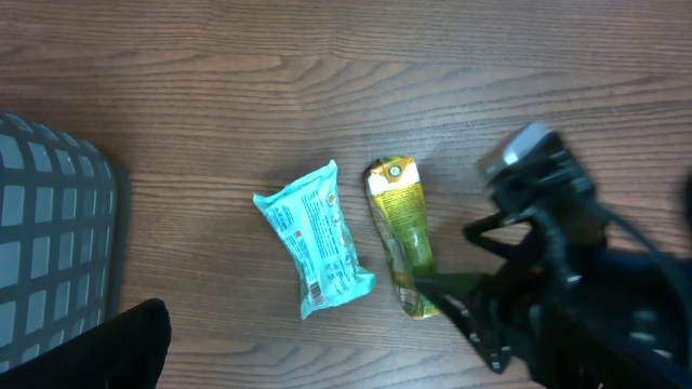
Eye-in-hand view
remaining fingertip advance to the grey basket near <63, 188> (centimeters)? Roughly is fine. 15
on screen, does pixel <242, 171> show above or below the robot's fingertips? Above.
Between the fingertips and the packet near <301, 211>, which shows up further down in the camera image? The fingertips.
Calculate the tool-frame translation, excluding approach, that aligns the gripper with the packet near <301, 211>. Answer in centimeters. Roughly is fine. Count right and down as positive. [-4, 8]
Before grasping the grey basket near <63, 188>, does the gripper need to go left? Yes.
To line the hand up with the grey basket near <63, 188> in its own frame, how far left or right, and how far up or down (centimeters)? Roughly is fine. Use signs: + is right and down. [-20, 3]
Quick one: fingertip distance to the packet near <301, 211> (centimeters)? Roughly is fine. 22
